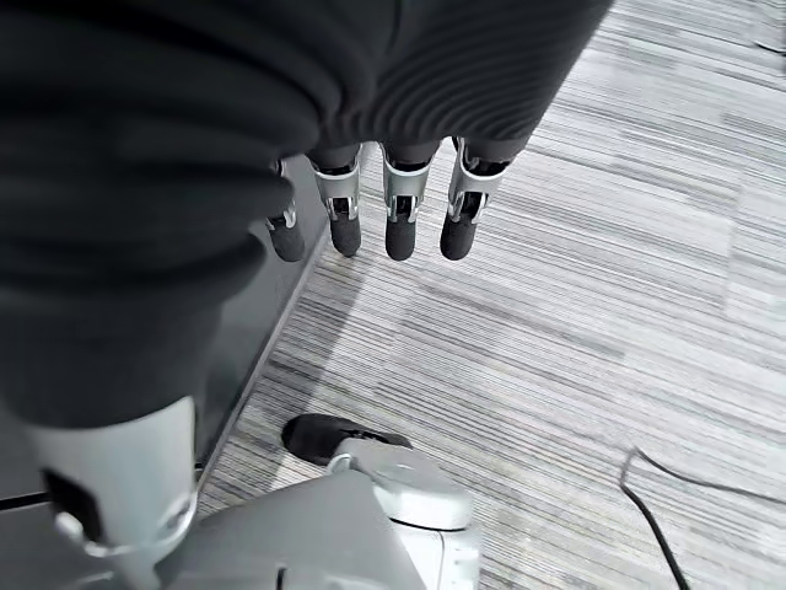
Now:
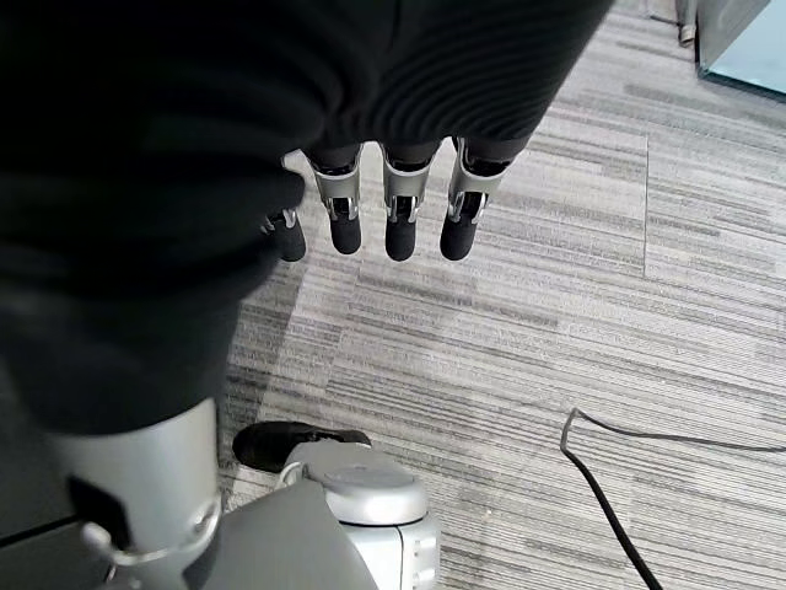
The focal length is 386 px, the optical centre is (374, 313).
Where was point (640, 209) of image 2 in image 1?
[726, 245]
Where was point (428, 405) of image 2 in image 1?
[475, 421]
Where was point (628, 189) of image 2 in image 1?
[714, 223]
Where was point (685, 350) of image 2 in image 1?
[763, 401]
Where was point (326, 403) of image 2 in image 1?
[373, 404]
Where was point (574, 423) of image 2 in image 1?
[631, 461]
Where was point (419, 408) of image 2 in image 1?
[465, 423]
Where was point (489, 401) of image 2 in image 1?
[539, 426]
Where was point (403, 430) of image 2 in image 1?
[447, 443]
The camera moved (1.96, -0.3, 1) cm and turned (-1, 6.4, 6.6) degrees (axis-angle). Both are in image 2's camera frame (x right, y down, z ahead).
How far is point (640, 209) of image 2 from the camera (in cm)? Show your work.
Match in image 1: (726, 245)
Lens distortion: small
Corrected for the turn = (726, 245) rotated by (1, -6.4, -6.6) degrees = (646, 210)
Parallax in x = 646 - 640 = 6 px, too small to triangulate
Depth ≈ 65.2 cm
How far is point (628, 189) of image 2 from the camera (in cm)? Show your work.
Match in image 1: (714, 223)
Lens distortion: small
Corrected for the turn = (714, 223) rotated by (1, -6.4, -6.6) degrees = (634, 190)
Parallax in x = 634 - 628 = 6 px, too small to triangulate
Depth ≈ 66.4 cm
